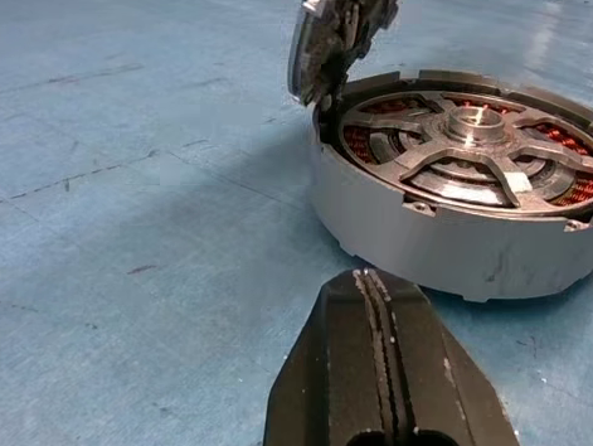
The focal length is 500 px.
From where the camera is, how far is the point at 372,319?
0.076 metres

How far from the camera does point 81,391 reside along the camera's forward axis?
0.102 m

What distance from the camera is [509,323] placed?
12.3 centimetres

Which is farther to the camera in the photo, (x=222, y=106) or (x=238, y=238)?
(x=222, y=106)

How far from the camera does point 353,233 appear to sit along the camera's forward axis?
0.128 m

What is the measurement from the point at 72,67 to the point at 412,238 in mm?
214

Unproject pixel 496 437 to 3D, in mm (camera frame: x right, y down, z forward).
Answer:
(25, 26, 58)

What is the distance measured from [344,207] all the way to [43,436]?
0.082m

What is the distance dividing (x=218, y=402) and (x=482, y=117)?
11.0 centimetres

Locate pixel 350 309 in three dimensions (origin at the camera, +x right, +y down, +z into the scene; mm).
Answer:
(9, 14, 79)

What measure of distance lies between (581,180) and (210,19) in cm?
28.2

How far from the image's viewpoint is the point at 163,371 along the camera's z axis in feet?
0.351

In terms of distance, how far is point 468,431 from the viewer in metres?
0.058

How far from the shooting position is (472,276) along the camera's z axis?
0.378 feet

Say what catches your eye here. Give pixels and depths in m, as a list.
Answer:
- lid (341, 13): 0.130 m
- spoked rotor (472, 153): 0.134 m

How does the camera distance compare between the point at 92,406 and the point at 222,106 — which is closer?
the point at 92,406

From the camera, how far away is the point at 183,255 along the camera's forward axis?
0.458ft

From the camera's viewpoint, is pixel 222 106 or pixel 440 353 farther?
pixel 222 106
